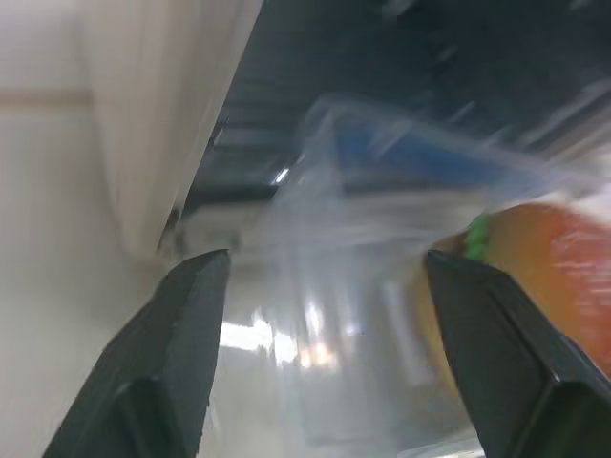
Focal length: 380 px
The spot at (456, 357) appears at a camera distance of 3.1 inches.
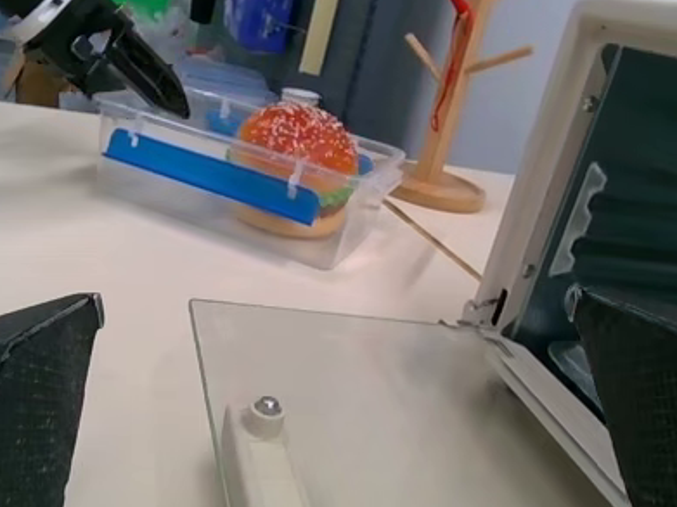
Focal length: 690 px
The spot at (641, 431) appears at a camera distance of 3.4 inches.
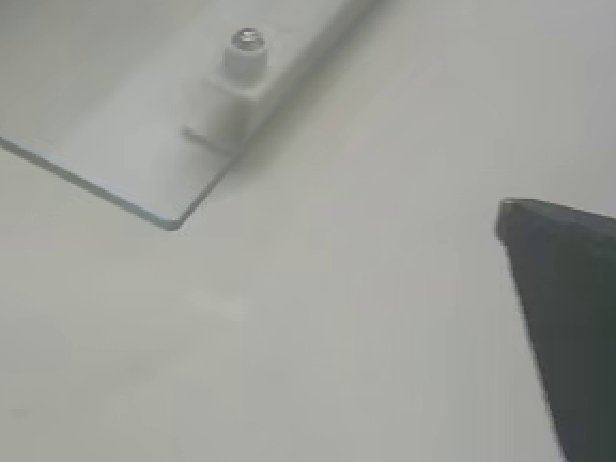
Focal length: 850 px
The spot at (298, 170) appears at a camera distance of 9.5 inches.
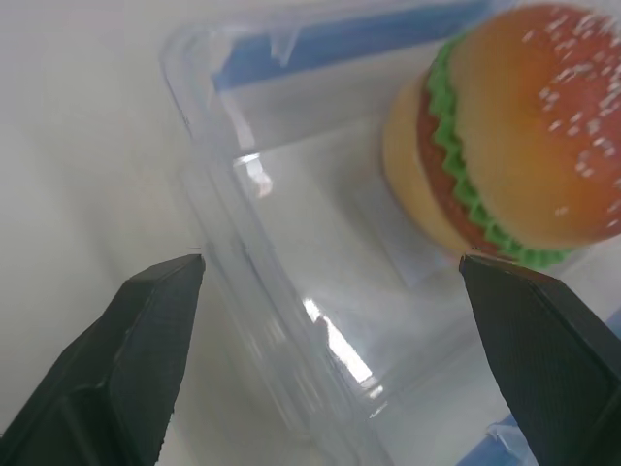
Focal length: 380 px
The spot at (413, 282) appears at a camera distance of 6.4 inches.
